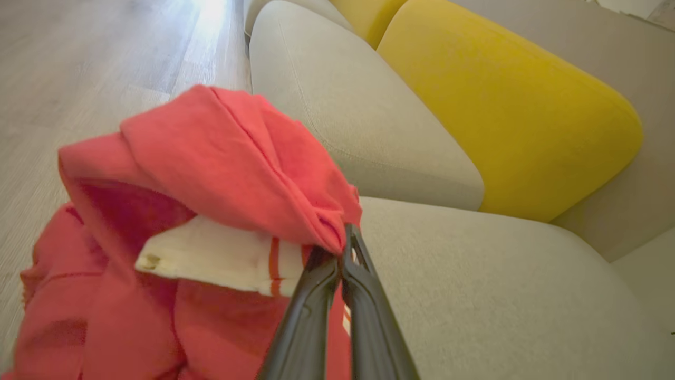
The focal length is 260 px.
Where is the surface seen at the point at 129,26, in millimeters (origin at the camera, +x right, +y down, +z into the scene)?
(-987, -777, 1212)

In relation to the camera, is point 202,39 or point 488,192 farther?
point 202,39

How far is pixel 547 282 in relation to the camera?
16.44 inches

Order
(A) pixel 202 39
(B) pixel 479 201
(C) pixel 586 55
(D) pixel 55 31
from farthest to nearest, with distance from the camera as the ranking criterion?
(A) pixel 202 39 → (D) pixel 55 31 → (C) pixel 586 55 → (B) pixel 479 201

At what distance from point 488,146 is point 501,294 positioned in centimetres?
55.3

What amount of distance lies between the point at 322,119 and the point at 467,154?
0.478 meters

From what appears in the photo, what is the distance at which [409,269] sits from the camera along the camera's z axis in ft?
0.986

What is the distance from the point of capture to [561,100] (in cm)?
63.7

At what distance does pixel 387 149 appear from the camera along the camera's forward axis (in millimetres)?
545

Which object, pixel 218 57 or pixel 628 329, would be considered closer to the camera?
pixel 628 329

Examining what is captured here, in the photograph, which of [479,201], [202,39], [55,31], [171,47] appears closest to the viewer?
[479,201]

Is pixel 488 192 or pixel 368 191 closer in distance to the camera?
pixel 368 191

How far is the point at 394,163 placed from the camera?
1.727ft

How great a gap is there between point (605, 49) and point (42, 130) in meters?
1.611

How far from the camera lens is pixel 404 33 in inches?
48.51

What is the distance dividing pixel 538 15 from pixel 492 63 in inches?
16.66

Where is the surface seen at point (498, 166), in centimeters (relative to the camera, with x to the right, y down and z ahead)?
(45.5, -6.4, 73.3)

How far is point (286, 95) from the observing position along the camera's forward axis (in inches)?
25.29

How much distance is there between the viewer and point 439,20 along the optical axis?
3.469ft

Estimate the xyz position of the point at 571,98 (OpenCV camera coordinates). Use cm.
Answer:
(57.4, -22.1, 62.3)

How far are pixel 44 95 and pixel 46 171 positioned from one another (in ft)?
1.074

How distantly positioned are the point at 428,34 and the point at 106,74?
1239 mm

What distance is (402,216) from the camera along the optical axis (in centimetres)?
38.5
